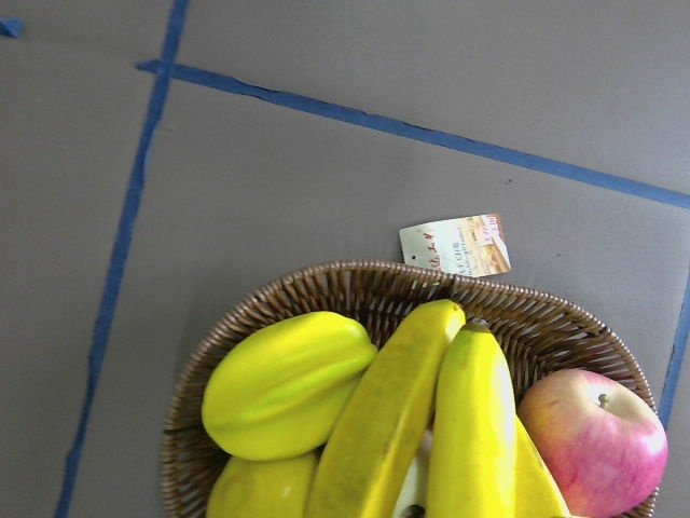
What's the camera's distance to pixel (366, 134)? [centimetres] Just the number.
33.8

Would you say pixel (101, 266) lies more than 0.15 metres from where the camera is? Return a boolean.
true

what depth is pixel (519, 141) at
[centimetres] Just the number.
35.1

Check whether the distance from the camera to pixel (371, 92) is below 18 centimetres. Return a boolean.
false

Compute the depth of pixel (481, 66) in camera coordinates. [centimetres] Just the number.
34.7

